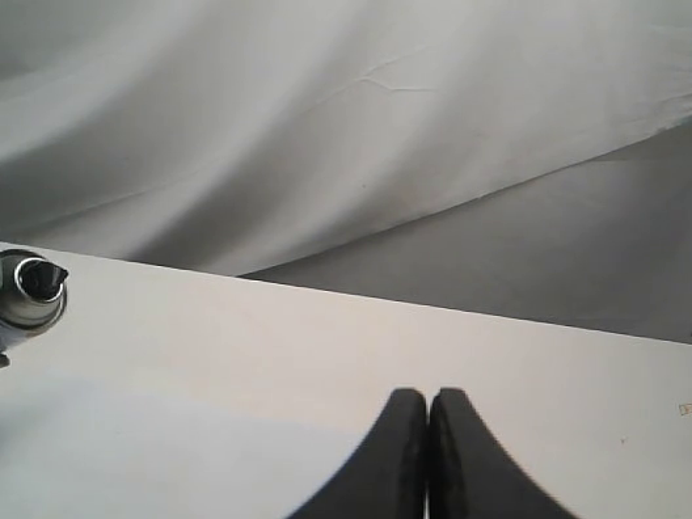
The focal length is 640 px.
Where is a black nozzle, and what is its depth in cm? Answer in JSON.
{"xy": [42, 278], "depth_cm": 43.7}
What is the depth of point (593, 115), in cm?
86.6
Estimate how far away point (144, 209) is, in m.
1.161
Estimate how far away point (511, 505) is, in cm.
7.6
